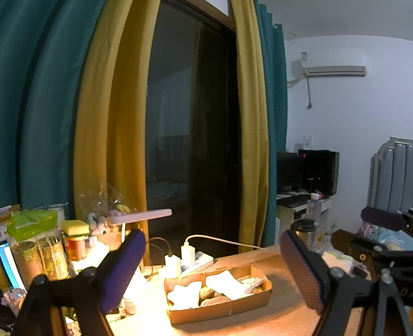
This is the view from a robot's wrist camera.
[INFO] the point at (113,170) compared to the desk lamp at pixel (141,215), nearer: the desk lamp at pixel (141,215)
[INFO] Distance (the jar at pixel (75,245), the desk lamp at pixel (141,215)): 18.9 cm
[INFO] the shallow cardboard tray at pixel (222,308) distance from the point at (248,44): 137.5 cm
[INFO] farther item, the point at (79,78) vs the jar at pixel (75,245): the point at (79,78)
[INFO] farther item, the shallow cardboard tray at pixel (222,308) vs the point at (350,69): the point at (350,69)
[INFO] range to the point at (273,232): 125.9 cm
